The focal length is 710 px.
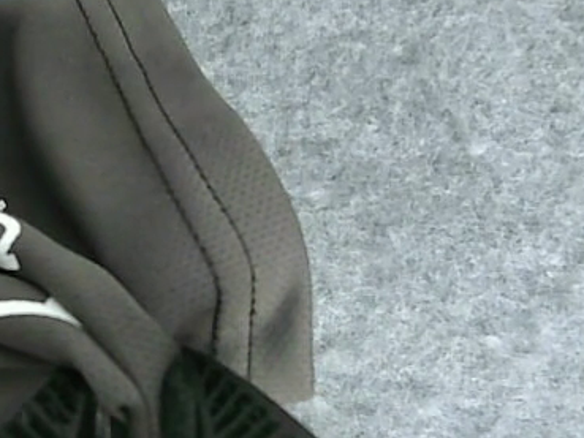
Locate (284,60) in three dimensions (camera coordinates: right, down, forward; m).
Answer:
(-0.002, -0.041, 0.185)

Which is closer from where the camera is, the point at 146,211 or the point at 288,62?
the point at 146,211

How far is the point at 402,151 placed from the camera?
186 millimetres

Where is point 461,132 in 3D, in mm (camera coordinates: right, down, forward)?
(43, -22, 187)

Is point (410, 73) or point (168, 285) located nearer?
point (168, 285)

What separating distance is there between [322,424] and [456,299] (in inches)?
1.88

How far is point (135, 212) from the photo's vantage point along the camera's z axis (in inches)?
5.97

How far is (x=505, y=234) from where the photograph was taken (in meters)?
0.19

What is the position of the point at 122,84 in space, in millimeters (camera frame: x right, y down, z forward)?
(-39, -31, 161)

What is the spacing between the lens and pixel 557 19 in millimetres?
187

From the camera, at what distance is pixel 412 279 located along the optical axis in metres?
0.19

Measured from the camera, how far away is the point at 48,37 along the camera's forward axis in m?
0.16

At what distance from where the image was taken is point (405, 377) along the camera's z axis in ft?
0.62

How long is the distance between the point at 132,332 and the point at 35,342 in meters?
0.02

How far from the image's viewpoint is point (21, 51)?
0.16m

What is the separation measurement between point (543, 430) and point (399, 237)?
62 millimetres

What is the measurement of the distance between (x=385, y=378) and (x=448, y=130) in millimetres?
66

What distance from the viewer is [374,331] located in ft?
0.61

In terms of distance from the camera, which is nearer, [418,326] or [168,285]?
[168,285]

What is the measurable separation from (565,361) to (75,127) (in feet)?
0.44

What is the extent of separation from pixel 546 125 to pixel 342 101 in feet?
0.17
